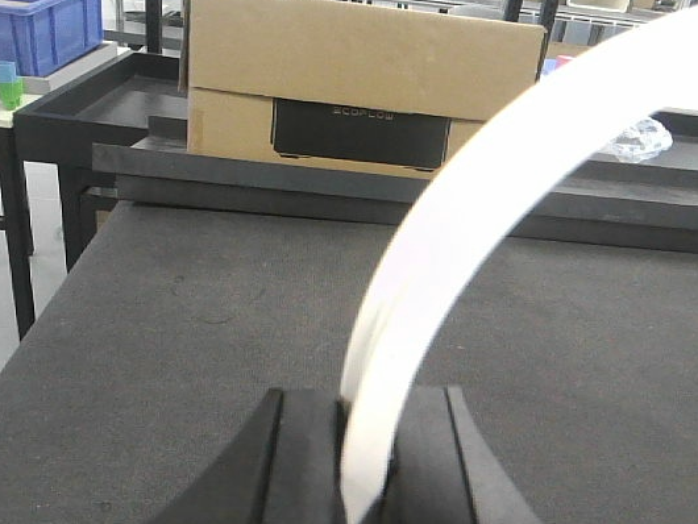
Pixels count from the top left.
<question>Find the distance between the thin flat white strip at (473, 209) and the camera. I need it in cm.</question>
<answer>Approximately 8 centimetres</answer>
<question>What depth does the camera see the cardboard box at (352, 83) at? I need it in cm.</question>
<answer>Approximately 88 centimetres</answer>
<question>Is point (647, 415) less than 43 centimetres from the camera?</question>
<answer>No</answer>
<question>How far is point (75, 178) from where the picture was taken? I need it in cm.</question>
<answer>Approximately 121 centimetres</answer>
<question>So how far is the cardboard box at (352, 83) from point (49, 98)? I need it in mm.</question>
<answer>Approximately 631 millimetres</answer>
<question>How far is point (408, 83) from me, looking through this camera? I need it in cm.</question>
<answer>Approximately 88 centimetres</answer>
